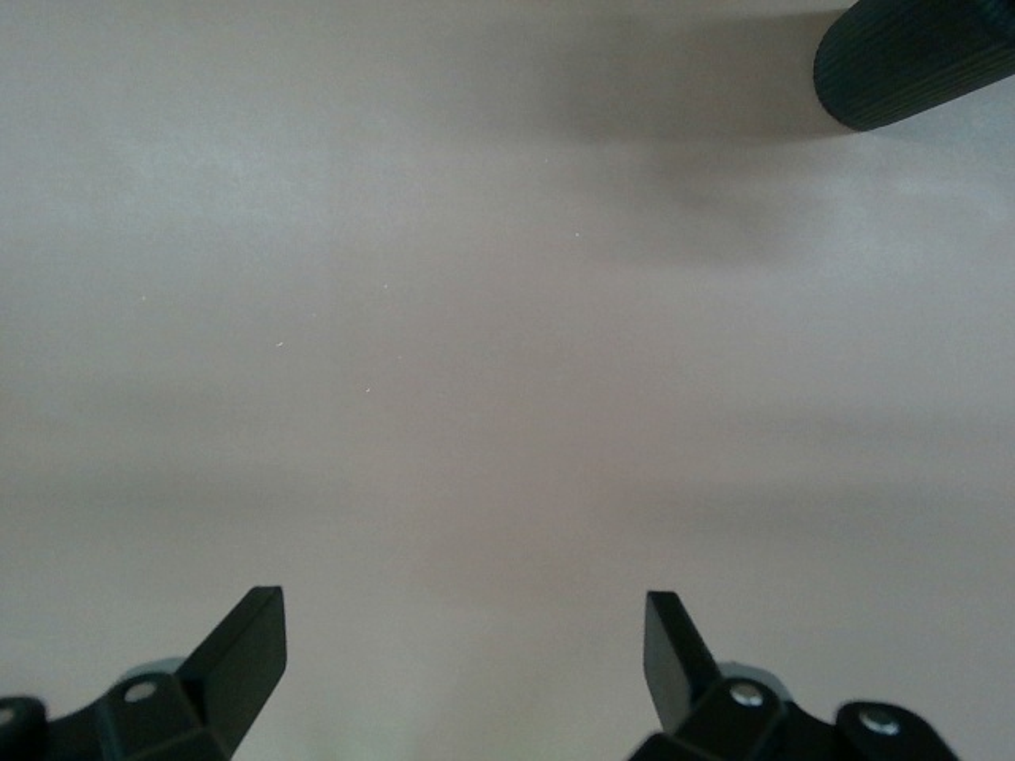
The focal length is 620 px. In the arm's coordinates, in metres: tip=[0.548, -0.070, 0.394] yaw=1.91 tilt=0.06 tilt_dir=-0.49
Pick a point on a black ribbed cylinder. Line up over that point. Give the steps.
Black ribbed cylinder: pixel (893, 59)
Going straight down, the gripper lands at: (515, 379)
Offset right in the picture ~ 0.241 m
Offset up in the picture ~ 0.219 m
Picture right, in the arm's axes = (cos(yaw), sin(yaw)) = (cos(1.91), sin(1.91)) = (-0.333, 0.943)
Picture up, in the arm's axes = (-sin(yaw), cos(yaw)) = (-0.943, -0.333)
Move = offset right * picture right + offset up * picture up = 0.241 * (-0.333, 0.943) + 0.219 * (-0.943, -0.333) = (-0.287, 0.154) m
Goal = tip + move = (0.548, -0.070) + (-0.287, 0.154) = (0.261, 0.084) m
Length of the move = sqrt((-0.287)**2 + 0.154**2) = 0.326 m
Already lined up (within 0.02 m)? 0.326 >= 0.02, so no
